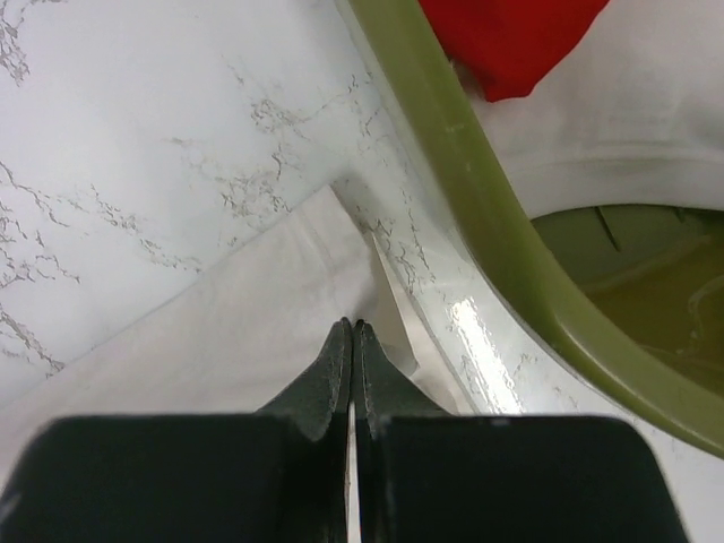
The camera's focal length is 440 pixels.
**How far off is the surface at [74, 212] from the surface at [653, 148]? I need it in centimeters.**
31 cm or so.

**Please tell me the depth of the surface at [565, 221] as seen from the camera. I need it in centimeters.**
21 cm, roughly.

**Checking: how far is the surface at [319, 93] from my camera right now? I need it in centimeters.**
I'd say 24 cm.

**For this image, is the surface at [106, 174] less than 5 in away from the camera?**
No.

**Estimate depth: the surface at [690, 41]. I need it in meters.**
Close to 0.18 m.

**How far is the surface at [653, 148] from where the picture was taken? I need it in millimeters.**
Close to 191 mm.

